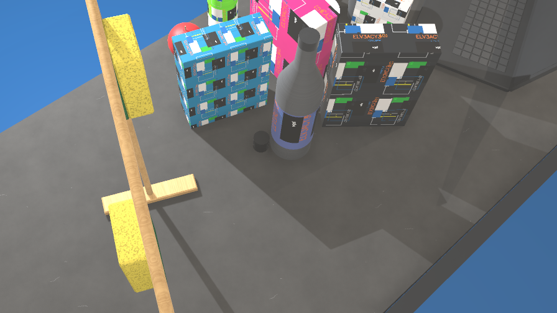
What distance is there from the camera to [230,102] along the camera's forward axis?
103.4 centimetres

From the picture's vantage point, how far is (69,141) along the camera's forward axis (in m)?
1.027

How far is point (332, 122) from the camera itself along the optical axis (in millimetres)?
1066

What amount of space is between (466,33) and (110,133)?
2.466 ft

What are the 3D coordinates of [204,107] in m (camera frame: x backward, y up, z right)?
(-1.013, 0.088, -0.131)

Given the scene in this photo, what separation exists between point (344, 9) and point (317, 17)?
31.6 cm

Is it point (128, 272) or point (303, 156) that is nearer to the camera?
point (128, 272)

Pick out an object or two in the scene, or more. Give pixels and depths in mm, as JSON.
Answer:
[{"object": "sponge", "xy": [130, 244], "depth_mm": 555}, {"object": "bottle", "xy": [298, 100], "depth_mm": 875}, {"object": "cap", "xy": [261, 141], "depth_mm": 1022}, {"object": "box", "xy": [223, 68], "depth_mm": 938}]

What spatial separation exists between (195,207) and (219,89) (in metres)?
0.207

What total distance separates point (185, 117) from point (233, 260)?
292 mm

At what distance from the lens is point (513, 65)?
3.836ft

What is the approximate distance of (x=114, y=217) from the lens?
0.567 metres

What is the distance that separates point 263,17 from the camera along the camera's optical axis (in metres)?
1.030

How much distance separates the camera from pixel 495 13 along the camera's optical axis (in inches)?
48.59

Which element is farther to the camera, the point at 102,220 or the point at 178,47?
the point at 102,220

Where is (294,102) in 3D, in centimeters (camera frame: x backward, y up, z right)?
(-87.8, 8.3, 2.5)

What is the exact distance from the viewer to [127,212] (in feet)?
1.872

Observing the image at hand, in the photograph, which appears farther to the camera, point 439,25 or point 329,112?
point 439,25
